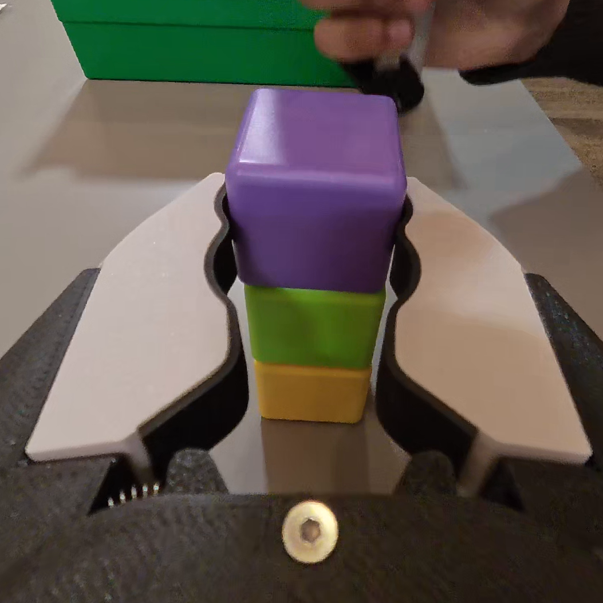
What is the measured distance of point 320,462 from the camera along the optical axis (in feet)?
0.628

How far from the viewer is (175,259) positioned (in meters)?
0.096

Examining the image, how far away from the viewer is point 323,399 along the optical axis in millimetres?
179

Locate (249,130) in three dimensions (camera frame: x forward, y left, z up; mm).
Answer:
(108, 13, 43)

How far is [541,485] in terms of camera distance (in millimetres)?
62

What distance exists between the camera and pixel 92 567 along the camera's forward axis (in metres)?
0.054

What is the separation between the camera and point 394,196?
0.102 m

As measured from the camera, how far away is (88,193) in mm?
284

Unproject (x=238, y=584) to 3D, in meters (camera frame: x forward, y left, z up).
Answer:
(0.052, 0.006, -0.027)

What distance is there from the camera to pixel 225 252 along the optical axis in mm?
103

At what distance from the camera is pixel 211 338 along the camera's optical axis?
80 millimetres

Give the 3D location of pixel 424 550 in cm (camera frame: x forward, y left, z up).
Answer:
(5.4, -1.3, -2.5)
